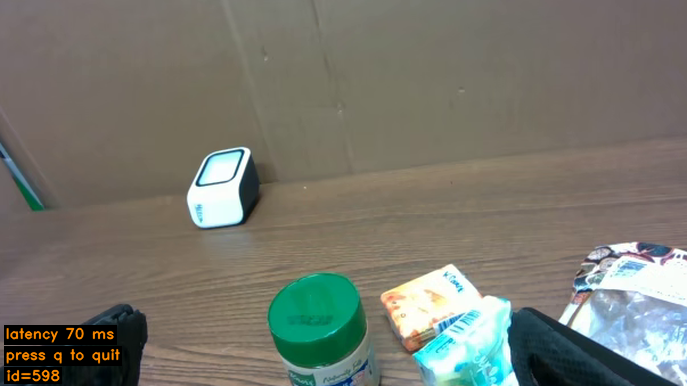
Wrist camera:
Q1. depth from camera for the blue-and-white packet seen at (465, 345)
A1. 24.1 cm

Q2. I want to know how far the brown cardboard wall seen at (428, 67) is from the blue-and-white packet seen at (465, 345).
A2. 42.2 cm

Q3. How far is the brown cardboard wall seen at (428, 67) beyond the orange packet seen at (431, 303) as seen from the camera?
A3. 24.1 cm

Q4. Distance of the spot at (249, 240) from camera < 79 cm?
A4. yes

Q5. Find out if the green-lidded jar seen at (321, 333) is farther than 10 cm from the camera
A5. yes

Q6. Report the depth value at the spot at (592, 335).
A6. 23.3 cm

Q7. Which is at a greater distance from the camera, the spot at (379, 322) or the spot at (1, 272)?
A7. the spot at (1, 272)

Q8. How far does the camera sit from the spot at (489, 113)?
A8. 56.1 cm

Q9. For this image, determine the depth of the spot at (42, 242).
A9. 69.0 cm

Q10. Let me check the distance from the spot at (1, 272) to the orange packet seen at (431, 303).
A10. 72.2 cm

